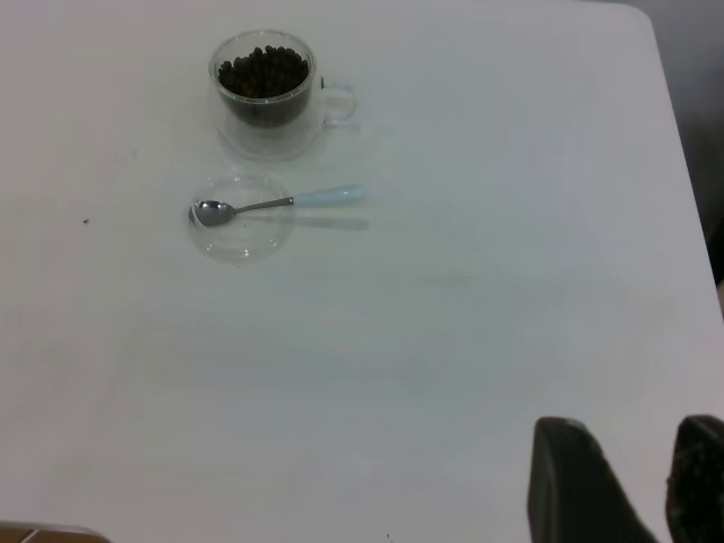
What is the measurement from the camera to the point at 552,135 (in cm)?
63.6

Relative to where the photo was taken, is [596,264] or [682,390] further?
[596,264]

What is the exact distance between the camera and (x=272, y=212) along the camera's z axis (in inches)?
23.06

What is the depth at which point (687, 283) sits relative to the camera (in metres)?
0.554

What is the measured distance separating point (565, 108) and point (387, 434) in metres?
0.364

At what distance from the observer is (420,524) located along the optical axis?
45.6cm

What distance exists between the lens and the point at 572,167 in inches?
24.22

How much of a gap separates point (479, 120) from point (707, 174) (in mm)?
504

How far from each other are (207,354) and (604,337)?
30.1 cm

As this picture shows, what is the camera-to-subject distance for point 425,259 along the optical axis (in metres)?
0.563

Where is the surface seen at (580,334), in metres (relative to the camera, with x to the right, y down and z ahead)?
(0.172, 0.043, 0.529)

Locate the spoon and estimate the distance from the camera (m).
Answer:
[277, 205], 0.589 m

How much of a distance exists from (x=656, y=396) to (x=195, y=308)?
35.1cm

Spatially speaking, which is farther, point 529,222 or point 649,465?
point 529,222

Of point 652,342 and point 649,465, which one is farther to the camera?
point 652,342

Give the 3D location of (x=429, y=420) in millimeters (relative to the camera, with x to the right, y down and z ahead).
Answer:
(53, 102, 492)

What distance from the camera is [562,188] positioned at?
23.76 inches

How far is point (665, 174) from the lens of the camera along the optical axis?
61.3 centimetres
